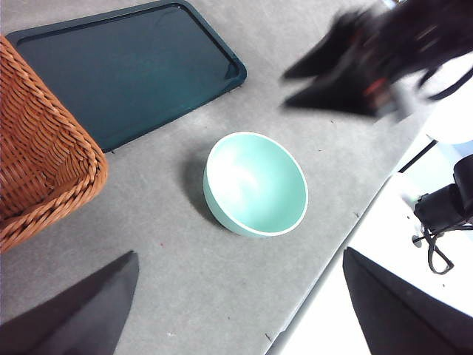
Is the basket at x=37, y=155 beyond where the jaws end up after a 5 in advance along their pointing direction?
Yes.
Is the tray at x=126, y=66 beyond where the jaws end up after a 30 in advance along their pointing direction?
No.
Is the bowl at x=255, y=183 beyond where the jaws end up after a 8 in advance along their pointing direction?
Yes.
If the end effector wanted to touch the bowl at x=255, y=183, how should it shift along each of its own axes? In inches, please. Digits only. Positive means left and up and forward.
[-0.6, -3.3, 11.4]
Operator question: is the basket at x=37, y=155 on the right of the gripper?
No.
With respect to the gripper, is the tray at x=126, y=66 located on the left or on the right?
left
